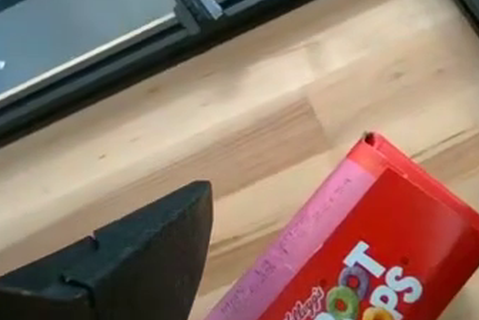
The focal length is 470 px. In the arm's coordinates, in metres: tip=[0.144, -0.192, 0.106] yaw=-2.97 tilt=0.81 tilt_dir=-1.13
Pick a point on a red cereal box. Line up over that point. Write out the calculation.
Red cereal box: pixel (347, 272)
Going straight down, the gripper lands at: (354, 192)
Offset right in the image ≈ -0.003 m
Offset up in the image ≈ -0.018 m
Image right, in the arm's axes = (cos(yaw), sin(yaw)) = (cos(-2.97), sin(-2.97)) = (-0.985, -0.171)
Image up, in the arm's axes = (-sin(yaw), cos(yaw)) = (0.171, -0.985)
Move = offset right * image right + offset up * image up = -0.003 * (-0.985, -0.171) + (-0.018) * (0.171, -0.985) = (0.000, 0.018) m
Goal = tip + move = (0.144, -0.192) + (0.000, 0.018) = (0.144, -0.174) m
Distance to move = sqrt(0.000^2 + 0.018^2) = 0.018 m
Lined up before moving (within 0.02 m)? 0.018 < 0.02, so yes
